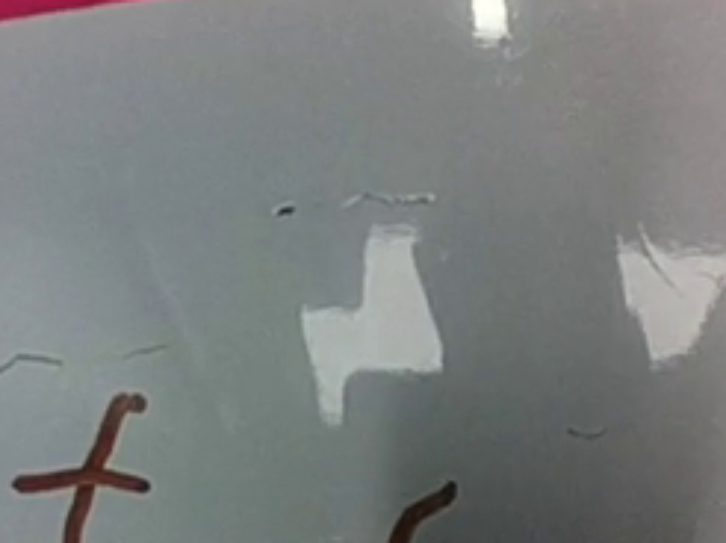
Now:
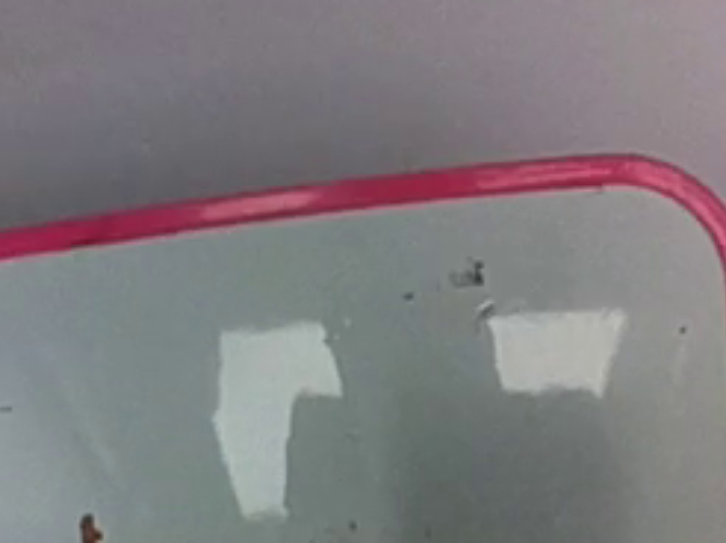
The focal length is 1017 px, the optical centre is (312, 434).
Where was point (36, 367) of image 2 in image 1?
[477, 145]
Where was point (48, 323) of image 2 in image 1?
[505, 79]
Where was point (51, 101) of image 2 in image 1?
out of view
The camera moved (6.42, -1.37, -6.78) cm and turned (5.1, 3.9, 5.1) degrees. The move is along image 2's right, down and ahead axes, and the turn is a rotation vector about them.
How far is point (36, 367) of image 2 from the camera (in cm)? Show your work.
In image 1: (477, 145)
Lens distortion: too large to triangulate
Estimated depth ~ 19.7 cm
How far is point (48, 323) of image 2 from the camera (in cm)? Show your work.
In image 1: (505, 79)
Lens distortion: too large to triangulate
Estimated depth ~ 19.5 cm
